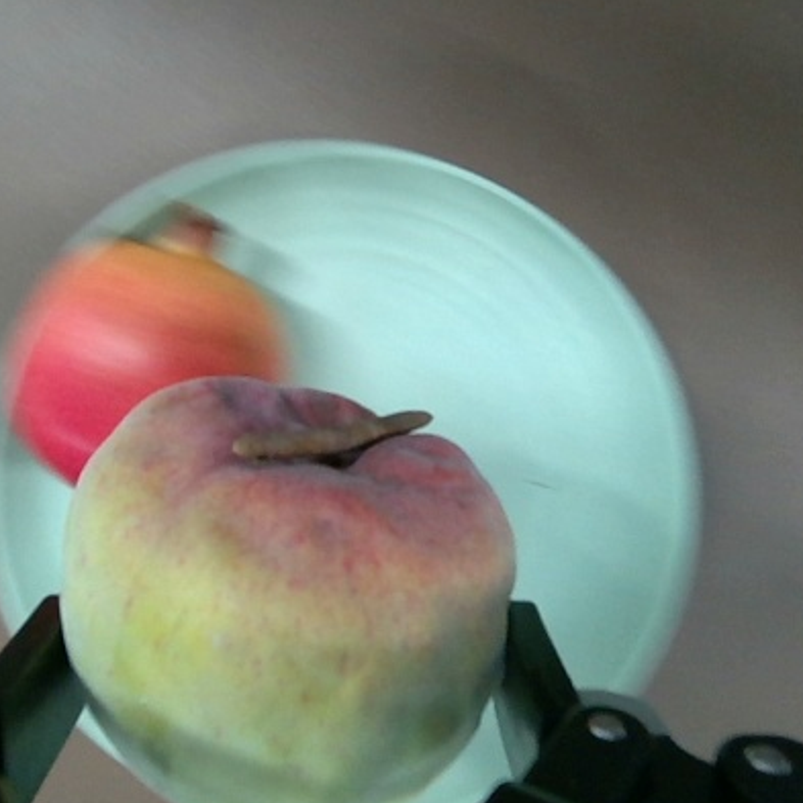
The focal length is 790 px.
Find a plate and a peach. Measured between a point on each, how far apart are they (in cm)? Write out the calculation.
Plate: pixel (436, 295), depth ≈ 26.6 cm
Peach: pixel (291, 564), depth ≈ 11.3 cm
Gap in the image plane ≈ 6.0 cm
Depth gap = 26.6 − 11.3 = 15.3 cm
Straight-line distance = √(gap in the image plane² + depth gap²) = √(6.0² + 15.3²) = 16.4 cm
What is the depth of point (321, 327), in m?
0.269
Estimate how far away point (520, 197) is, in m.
0.265
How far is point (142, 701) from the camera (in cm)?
11.3
